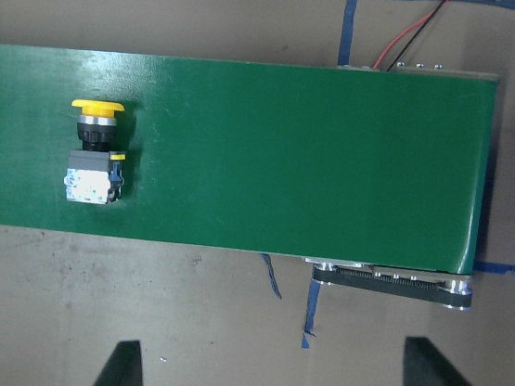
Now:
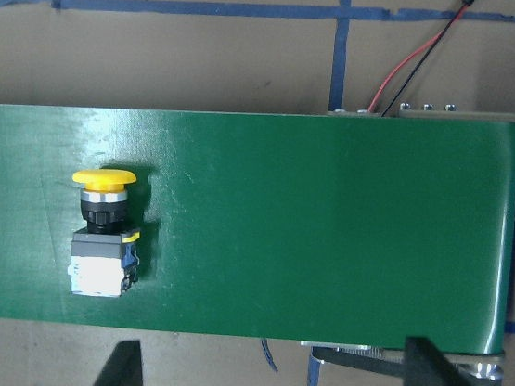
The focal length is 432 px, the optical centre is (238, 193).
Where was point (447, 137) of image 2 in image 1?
[434, 90]
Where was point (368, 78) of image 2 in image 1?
[371, 47]
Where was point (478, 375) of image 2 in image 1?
[452, 291]
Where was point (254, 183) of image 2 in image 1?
[273, 123]
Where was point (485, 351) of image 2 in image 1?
[459, 271]
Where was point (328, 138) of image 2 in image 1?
[336, 87]
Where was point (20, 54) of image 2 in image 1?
[72, 13]
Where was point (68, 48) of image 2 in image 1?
[113, 10]
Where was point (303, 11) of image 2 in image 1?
out of view
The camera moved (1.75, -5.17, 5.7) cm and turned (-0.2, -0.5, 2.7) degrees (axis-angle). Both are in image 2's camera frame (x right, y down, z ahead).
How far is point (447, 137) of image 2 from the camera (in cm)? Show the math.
Same point in image 1: (434, 90)
Lens distortion: small
Corrected for the turn = (434, 90) rotated by (0.2, 0.5, -2.7) degrees = (434, 79)
Parallax in y = 79 - 137 = -58 px
Pixels from centre = 79 - 193 = -114 px
Depth = (focal length * move down - pixels from centre * move ahead) / parallax = (432 * (-5.17) - (-114) * 5.7) / (-58) = (-2233.44 - (-649.8)) / (-58) = -1583.64 / (-58) = 27.3 cm
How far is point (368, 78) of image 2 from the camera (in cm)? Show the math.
Same point in image 1: (371, 47)
Lens distortion: small
Corrected for the turn = (371, 47) rotated by (0.2, 0.5, -2.7) degrees = (368, 39)
Parallax in y = 39 - 78 = -39 px
Pixels from centre = 39 - 193 = -154 px
Depth = (focal length * move down - pixels from centre * move ahead) / parallax = (432 * (-5.17) - (-154) * 5.7) / (-39) = (-2233.44 - (-877.8)) / (-39) = -1355.64 / (-39) = 34.8 cm
